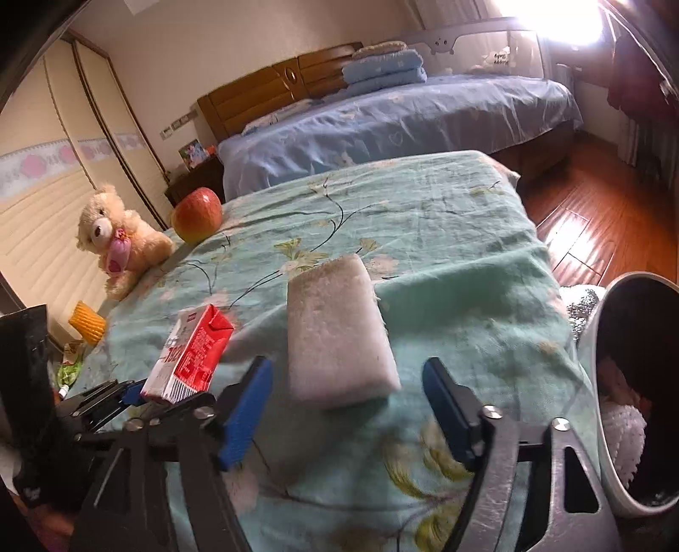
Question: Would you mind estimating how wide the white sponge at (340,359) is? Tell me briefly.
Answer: 4.9 cm, roughly.

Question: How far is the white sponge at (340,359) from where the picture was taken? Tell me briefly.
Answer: Roughly 11.6 cm from the viewpoint.

